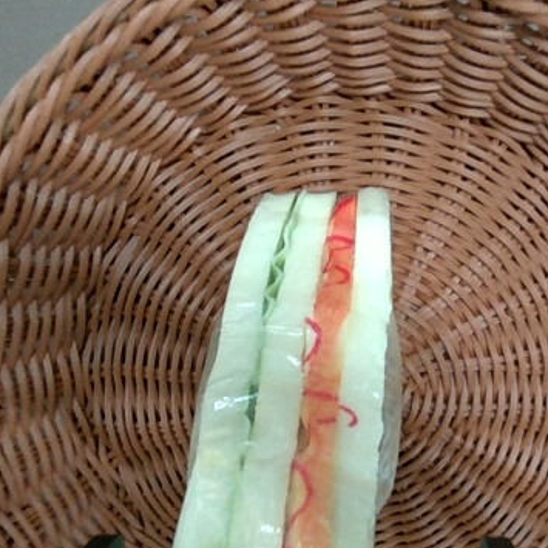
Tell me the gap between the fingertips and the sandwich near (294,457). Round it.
About 0.03 meters.
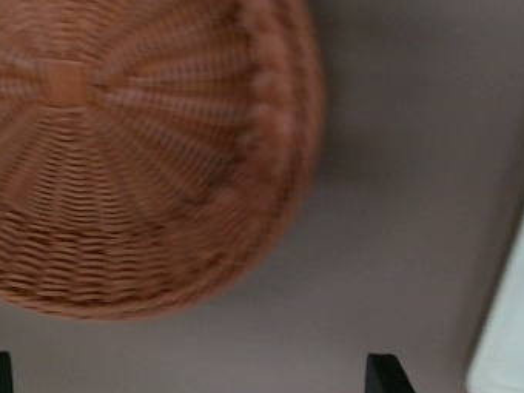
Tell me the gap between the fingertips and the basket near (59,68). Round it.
About 0.24 meters.
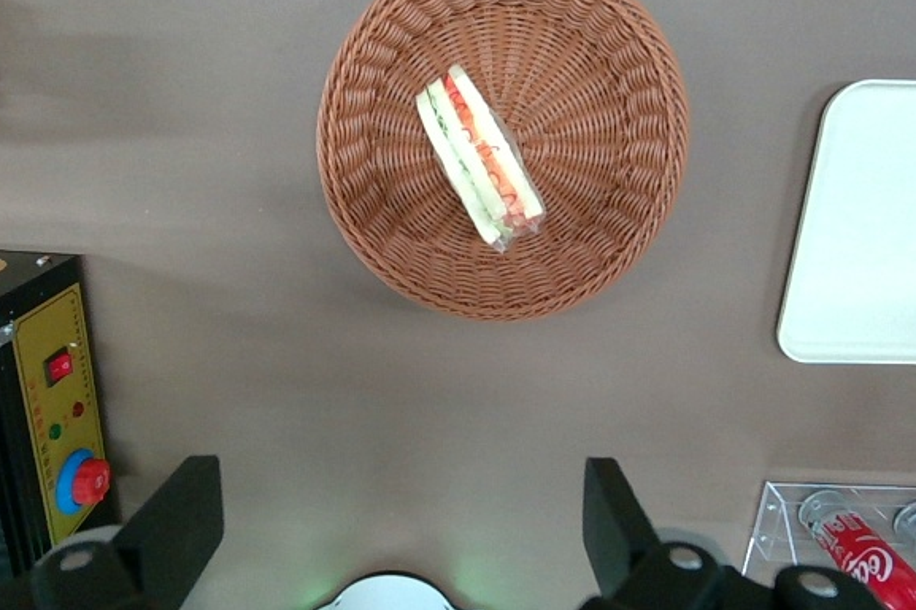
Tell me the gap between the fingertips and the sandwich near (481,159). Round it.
About 0.32 meters.
